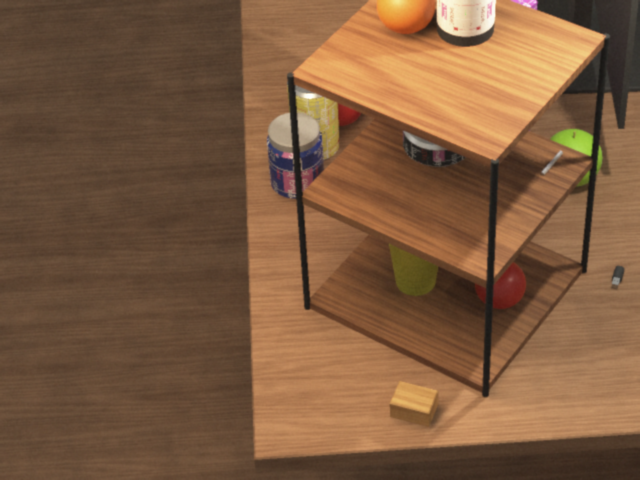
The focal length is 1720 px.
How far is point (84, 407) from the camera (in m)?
2.884
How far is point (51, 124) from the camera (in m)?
3.393
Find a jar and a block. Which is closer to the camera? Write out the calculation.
Jar: at (284, 153), depth: about 225.0 cm
Block: at (414, 404), depth: about 201.7 cm
Compare the depths: 201.7 < 225.0
Closer: block
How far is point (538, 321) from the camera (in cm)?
211.9
